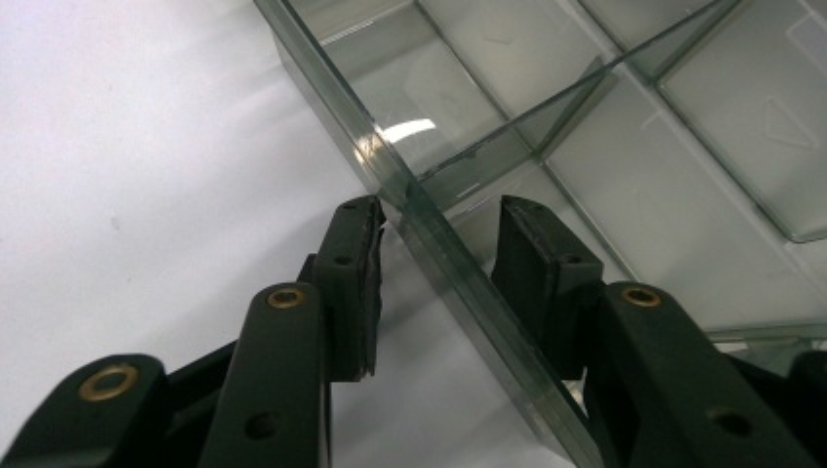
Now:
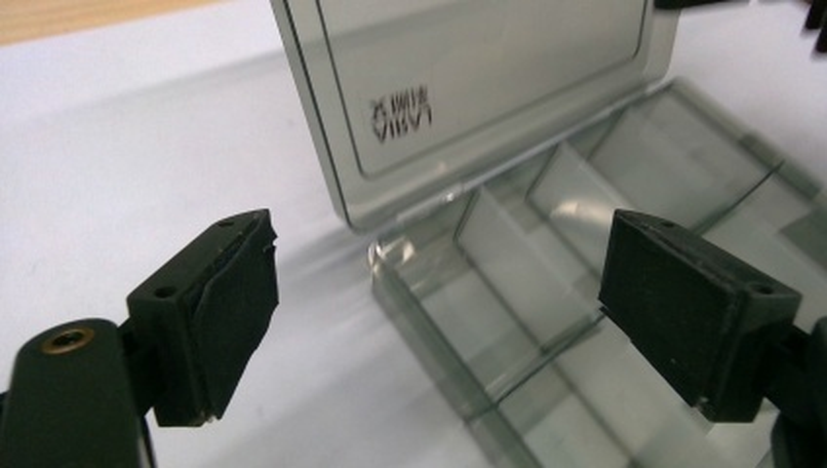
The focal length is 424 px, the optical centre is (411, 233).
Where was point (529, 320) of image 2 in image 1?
[513, 106]
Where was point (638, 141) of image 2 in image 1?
out of view
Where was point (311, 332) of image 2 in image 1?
[192, 121]
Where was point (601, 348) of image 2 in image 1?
[616, 116]
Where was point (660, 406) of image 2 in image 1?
[704, 202]
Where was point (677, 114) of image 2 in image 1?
out of view
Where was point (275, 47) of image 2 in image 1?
out of view
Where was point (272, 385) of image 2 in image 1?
[133, 188]
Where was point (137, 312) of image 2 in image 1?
on the gripper
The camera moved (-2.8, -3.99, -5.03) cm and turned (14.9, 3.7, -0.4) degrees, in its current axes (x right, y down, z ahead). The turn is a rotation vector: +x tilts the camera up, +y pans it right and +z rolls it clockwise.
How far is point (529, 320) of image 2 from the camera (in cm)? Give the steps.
Match in image 1: (513, 106)
Lens distortion: small
Without the rotation = (513, 106) rotated by (-14.9, -3.7, 0.4) degrees = (481, 221)
Shift in y = 221 - 320 = -99 px
Pixels from centre = 221 - 233 = -12 px
Depth = (focal length * move down - pixels from centre * move ahead) / shift = (424 * (-3.99) - (-12) * (-5.03)) / (-99) = (-1691.76 - 60.36) / (-99) = -1752.12 / (-99) = 17.7 cm
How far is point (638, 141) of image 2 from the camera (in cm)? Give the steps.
Match in image 1: out of view, so can't triangulate
Depth ≈ 20.4 cm
